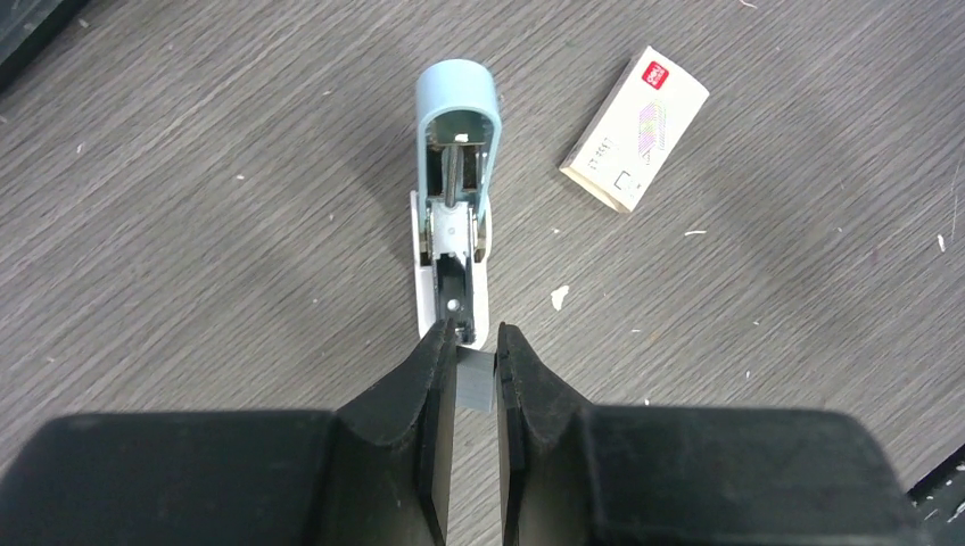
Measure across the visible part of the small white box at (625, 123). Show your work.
True size ≈ 3.1 cm
Endpoints: (601, 107), (669, 153)
Size in the image = √((669 − 601)² + (153 − 107)²) = 82 px
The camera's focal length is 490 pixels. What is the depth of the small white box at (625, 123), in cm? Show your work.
Distance from the camera = focal length × true size ÷ size in the image = 490 × 3.1 ÷ 82 = 18.5 cm
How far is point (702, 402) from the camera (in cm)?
21.9
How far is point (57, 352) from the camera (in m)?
0.178
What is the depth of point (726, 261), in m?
0.212
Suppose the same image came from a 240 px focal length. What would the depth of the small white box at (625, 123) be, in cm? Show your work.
Distance from the camera = focal length × true size ÷ size in the image = 240 × 3.1 ÷ 82 = 9.1 cm
